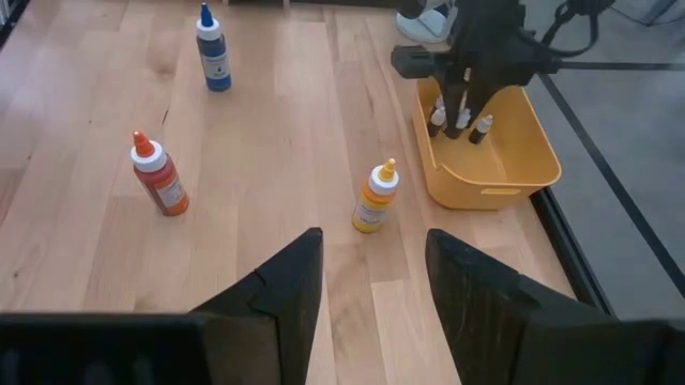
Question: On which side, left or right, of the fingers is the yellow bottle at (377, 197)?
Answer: right

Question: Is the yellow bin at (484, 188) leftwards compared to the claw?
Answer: No.

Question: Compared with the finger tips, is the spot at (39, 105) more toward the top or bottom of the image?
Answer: Top.

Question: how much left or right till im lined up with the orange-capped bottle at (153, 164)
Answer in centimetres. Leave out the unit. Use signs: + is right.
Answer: -18.3

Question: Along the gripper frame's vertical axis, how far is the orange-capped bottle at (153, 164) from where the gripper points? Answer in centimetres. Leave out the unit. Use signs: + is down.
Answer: 3.3

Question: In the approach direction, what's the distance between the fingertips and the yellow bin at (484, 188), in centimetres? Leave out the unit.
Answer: 26.5

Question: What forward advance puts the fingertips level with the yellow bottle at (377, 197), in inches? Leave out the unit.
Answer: 8.8

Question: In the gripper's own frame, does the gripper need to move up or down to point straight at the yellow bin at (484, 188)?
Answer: down

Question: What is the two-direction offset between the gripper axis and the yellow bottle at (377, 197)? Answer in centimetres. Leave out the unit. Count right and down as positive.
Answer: [2.4, 7.3]

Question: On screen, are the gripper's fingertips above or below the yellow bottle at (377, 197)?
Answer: Below.

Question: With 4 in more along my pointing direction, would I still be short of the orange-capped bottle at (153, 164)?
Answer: Yes.

